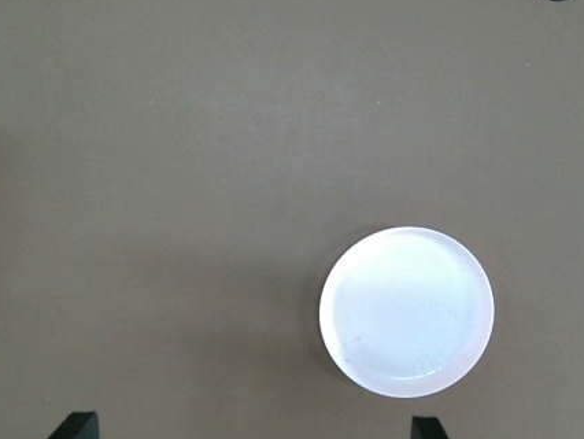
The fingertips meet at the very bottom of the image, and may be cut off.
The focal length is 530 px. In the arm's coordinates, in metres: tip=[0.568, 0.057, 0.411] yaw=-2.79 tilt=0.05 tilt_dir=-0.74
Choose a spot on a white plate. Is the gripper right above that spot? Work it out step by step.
White plate: at (406, 312)
Going straight down, the gripper lands at: (291, 263)
Error right in the picture ≈ 0.125 m
Error up in the picture ≈ -0.053 m
Picture right, in the arm's axes = (cos(yaw), sin(yaw)) = (cos(-2.79), sin(-2.79)) = (-0.939, -0.344)
Picture up, in the arm's axes = (-sin(yaw), cos(yaw)) = (0.344, -0.939)
Move = error right × picture right + error up × picture up = 0.125 × (-0.939, -0.344) + (-0.053) × (0.344, -0.939) = (-0.136, 0.007) m
Goal = tip + move = (0.568, 0.057) + (-0.136, 0.007) = (0.432, 0.064) m
Distance to move = √((-0.136)² + 0.007²) = 0.136 m
Lined up (within 0.02 m)? 0.136 ≥ 0.02, so no
